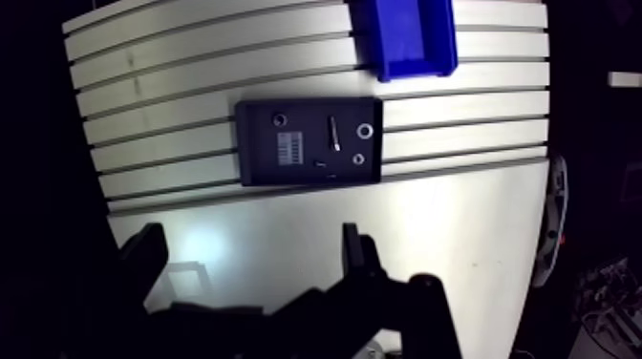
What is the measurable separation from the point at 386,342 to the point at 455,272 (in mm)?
204

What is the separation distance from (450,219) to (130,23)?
610 millimetres

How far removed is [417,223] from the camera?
1.957ft

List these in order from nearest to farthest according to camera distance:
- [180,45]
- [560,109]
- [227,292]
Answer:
1. [180,45]
2. [227,292]
3. [560,109]

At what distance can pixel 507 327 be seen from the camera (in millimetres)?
705

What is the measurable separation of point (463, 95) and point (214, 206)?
1.421 feet

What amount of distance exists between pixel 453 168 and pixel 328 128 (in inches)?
8.56

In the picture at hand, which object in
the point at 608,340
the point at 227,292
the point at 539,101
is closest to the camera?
the point at 539,101

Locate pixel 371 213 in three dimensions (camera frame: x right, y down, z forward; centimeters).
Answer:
(8.7, 3.9, 58.5)

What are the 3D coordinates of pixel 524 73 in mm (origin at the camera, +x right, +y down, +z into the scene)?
(340, -189, 509)

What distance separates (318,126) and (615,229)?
228.7 cm

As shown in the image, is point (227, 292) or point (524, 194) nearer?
point (524, 194)

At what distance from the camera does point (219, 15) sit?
0.471 metres

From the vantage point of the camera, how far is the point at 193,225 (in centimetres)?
58.6

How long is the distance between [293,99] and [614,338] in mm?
2495

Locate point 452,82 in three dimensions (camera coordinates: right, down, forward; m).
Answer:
(0.206, -0.163, 0.517)

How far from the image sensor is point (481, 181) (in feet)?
1.866

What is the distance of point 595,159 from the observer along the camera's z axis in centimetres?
158.2

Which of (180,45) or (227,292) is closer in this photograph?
(180,45)

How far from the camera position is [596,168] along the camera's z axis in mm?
1600

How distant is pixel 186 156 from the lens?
558mm

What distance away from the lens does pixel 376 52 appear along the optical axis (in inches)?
18.53
